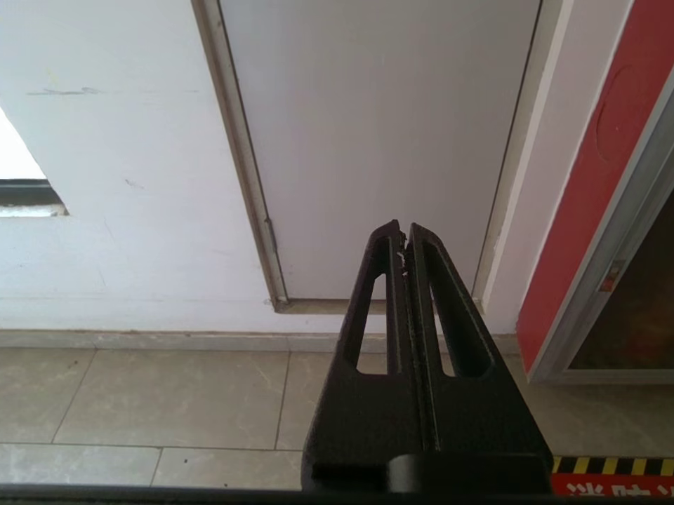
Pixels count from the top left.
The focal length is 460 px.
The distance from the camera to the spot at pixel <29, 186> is 1037 millimetres.
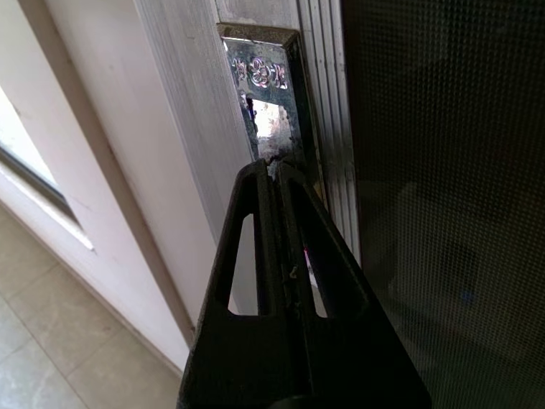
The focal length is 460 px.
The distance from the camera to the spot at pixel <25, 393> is 1674 millimetres.
